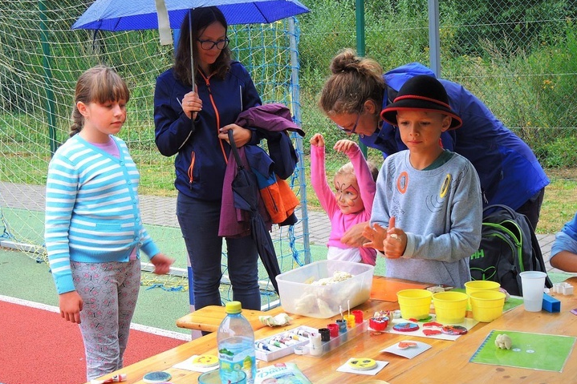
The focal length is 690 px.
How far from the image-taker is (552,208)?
24.8 ft

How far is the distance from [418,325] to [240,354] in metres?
0.64

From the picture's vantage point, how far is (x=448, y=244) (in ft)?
8.24

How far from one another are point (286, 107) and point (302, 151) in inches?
61.1

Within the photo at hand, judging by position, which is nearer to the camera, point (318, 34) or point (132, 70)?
point (132, 70)

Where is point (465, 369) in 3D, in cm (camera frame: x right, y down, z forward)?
(47, 47, 183)

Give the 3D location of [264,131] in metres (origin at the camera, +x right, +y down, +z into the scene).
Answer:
(-0.12, -0.31, 3.52)

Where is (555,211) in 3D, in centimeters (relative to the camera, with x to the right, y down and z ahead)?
(289, 21, 747)

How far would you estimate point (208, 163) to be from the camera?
3409mm

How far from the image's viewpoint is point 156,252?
3.12 metres

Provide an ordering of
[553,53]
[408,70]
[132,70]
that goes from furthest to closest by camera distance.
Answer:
[553,53], [132,70], [408,70]

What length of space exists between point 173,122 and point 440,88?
138cm

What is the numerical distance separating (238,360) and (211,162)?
5.64 ft

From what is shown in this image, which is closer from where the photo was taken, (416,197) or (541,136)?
(416,197)

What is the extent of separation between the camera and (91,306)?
285cm

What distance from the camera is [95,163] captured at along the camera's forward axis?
2.88 meters

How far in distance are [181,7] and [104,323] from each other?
142 centimetres

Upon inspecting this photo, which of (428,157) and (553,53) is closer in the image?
(428,157)

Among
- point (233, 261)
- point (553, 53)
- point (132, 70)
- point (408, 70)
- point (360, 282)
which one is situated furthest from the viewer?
point (553, 53)

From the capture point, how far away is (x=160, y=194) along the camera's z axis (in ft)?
32.2

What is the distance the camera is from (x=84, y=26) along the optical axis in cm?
366

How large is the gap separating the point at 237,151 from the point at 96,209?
80 cm

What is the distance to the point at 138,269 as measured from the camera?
3.08m
